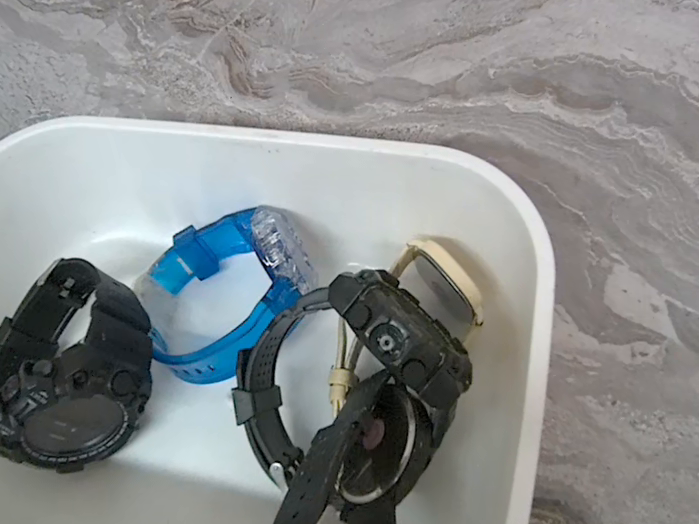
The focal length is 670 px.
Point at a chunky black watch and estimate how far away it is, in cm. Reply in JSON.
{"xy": [60, 410], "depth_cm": 24.4}
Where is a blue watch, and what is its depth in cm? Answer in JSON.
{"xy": [260, 231], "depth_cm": 27.4}
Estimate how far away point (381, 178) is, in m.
0.260
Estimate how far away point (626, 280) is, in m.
0.282
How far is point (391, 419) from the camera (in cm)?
22.6
